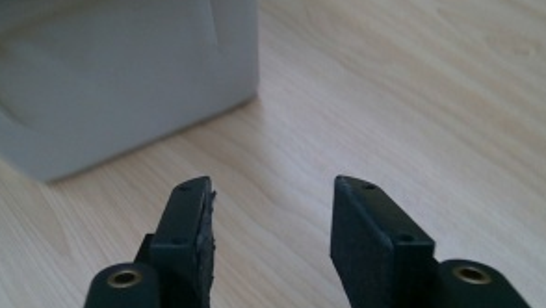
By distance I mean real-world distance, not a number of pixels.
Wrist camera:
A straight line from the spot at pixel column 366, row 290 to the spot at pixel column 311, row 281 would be 13.5 cm long.
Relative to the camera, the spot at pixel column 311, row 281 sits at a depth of 21.1 cm.
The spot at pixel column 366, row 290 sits 8.2 cm from the camera.
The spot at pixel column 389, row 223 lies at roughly 7.9 cm from the camera.
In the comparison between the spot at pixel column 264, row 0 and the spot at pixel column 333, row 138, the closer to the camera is the spot at pixel column 333, row 138.
